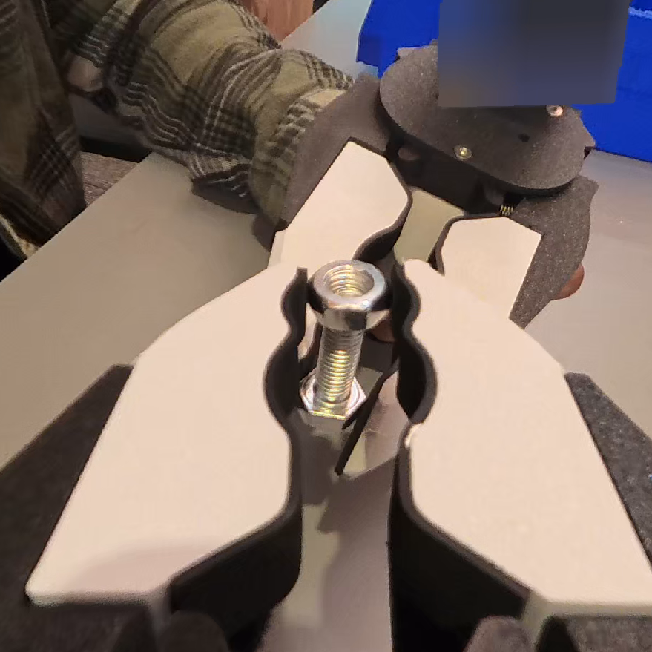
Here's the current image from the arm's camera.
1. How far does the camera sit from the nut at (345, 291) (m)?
0.14 m
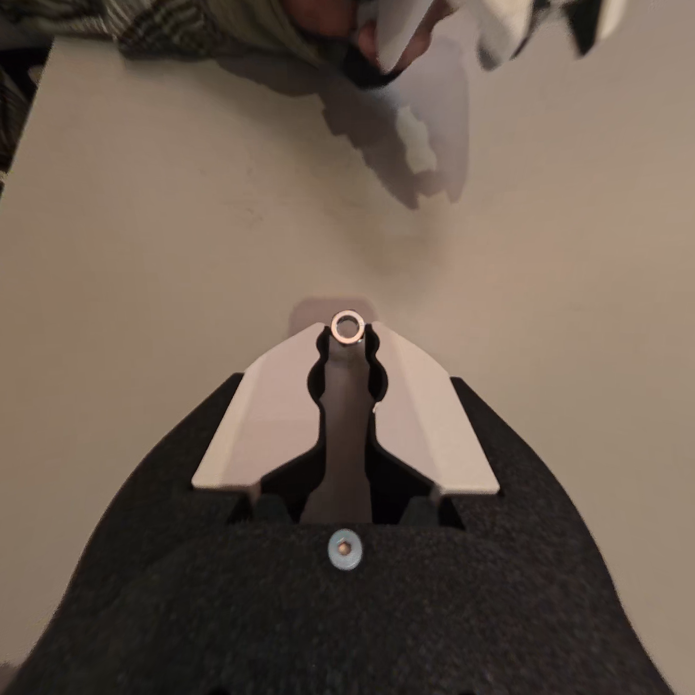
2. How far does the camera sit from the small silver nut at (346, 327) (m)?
0.16 m
